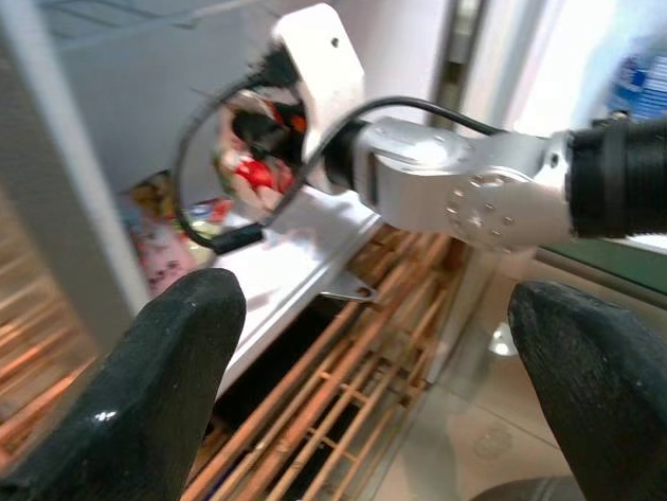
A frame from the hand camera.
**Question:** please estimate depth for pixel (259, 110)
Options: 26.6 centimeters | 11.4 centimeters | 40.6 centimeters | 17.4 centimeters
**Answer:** 26.6 centimeters

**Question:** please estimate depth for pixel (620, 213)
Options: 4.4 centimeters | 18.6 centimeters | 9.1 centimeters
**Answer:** 18.6 centimeters

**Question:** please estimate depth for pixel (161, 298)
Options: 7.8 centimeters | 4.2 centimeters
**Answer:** 7.8 centimeters

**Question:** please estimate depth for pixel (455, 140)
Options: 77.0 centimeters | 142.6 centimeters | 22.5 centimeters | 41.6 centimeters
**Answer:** 22.5 centimeters

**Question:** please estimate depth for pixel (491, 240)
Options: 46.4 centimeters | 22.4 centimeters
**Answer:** 22.4 centimeters

